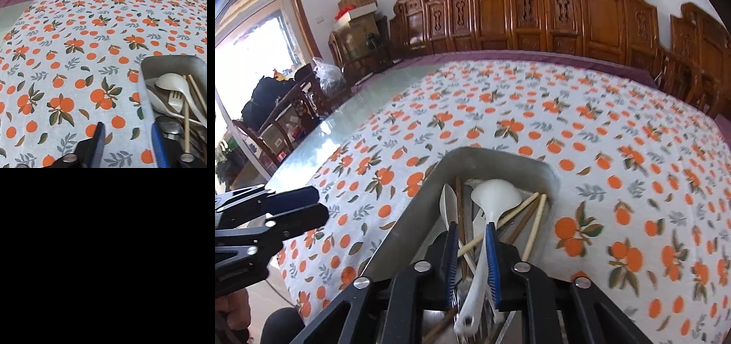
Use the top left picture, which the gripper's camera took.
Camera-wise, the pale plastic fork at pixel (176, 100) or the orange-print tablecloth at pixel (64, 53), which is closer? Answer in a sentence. Of the two, the pale plastic fork at pixel (176, 100) and the orange-print tablecloth at pixel (64, 53), the one nearest the camera is the pale plastic fork.
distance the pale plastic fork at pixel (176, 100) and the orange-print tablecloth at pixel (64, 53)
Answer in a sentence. Going straight from the pale plastic fork at pixel (176, 100) to the orange-print tablecloth at pixel (64, 53) covers 9.7 in.
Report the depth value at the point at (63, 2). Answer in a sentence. The depth at the point at (63, 2) is 21.6 in.
